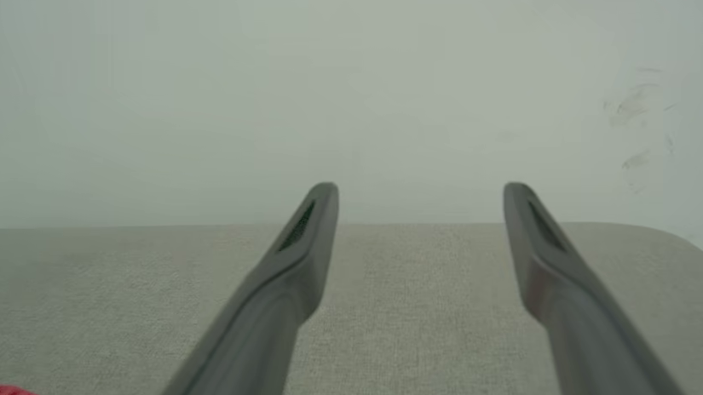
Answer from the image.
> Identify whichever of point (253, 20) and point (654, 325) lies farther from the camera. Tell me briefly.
As for point (253, 20) and point (654, 325), the farther away is point (253, 20).
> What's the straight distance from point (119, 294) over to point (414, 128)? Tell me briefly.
The straight-line distance between point (119, 294) and point (414, 128) is 436 millimeters.
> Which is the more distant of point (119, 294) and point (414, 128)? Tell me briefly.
Of point (119, 294) and point (414, 128), the one sitting further away is point (414, 128).
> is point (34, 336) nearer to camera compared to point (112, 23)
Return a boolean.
true
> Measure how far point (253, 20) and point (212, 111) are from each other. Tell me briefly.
The actual distance between point (253, 20) and point (212, 111) is close to 163 millimeters.
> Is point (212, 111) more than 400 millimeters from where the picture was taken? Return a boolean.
true
